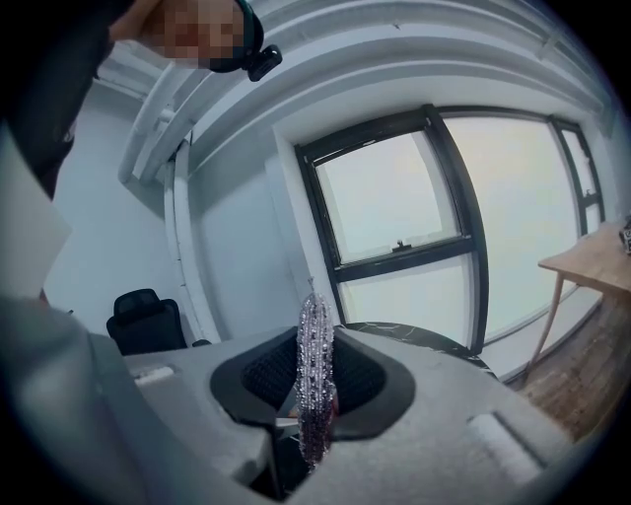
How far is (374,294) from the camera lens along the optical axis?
0.901 m

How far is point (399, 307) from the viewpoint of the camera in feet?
2.818

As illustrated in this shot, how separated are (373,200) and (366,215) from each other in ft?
0.330

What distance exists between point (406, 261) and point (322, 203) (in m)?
0.606

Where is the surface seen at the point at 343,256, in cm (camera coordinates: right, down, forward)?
(16.2, 2.9, 95.5)

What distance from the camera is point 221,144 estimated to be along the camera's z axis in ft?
2.502

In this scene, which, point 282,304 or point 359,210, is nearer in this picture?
point 282,304

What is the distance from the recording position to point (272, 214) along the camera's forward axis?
68.4cm

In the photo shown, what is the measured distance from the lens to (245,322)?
831 millimetres

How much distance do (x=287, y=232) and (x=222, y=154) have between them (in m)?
0.740

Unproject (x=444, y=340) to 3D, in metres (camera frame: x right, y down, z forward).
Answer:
(0.383, 0.270, 0.333)

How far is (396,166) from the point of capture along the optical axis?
30.46 inches

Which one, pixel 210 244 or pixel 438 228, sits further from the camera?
pixel 210 244

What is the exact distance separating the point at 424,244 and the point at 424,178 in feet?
1.326

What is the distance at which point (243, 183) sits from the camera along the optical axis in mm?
726

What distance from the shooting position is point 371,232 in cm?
88.2
